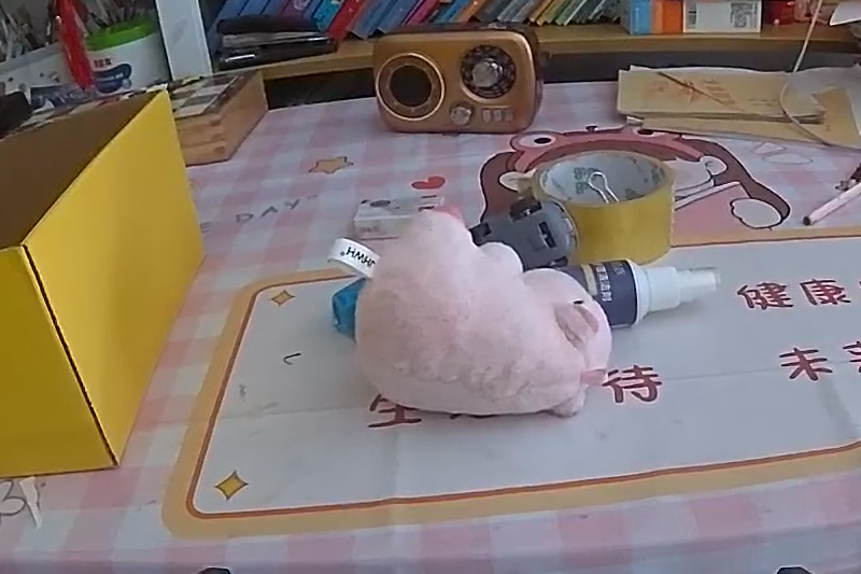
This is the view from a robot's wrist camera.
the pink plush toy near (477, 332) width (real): 7 cm
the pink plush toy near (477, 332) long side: 10 cm
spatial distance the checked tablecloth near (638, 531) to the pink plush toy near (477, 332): 10 cm
